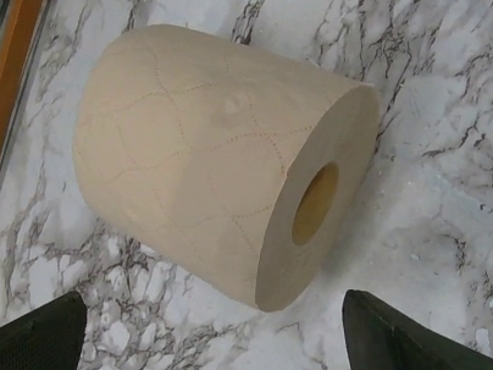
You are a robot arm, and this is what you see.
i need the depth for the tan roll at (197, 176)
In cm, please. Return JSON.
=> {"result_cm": 18.3}
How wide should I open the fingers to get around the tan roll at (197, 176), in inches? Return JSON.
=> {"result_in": 3.8}
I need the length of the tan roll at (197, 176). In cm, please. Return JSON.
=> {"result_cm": 13.7}
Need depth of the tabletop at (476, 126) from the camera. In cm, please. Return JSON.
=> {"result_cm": 22.4}
